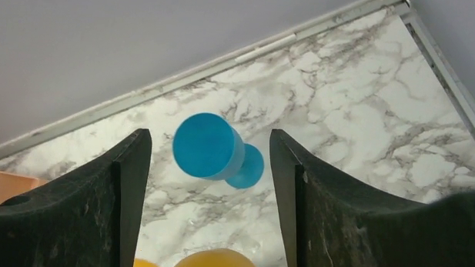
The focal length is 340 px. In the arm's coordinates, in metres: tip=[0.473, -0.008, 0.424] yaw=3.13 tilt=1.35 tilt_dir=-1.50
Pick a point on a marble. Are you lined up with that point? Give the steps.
Marble: pixel (347, 90)
Spot straight below the gripper: (313, 219)
Offset right in the picture ≈ 0.078 m
Offset up in the picture ≈ 0.195 m
Picture right, in the arm's axes = (cos(yaw), sin(yaw)) = (cos(3.13), sin(3.13)) = (-1.000, 0.012)
Picture up, in the arm's axes = (-sin(yaw), cos(yaw)) = (-0.012, -1.000)
Move = offset right × picture right + offset up × picture up = 0.078 × (-1.000, 0.012) + 0.195 × (-0.012, -1.000) = (-0.080, -0.194) m
Goal = tip + move = (0.473, -0.008) + (-0.080, -0.194) = (0.393, -0.202) m
Length of the move = √((-0.080)² + (-0.194)²) = 0.210 m
Lined up (within 0.02 m)? 0.210 ≥ 0.02, so no
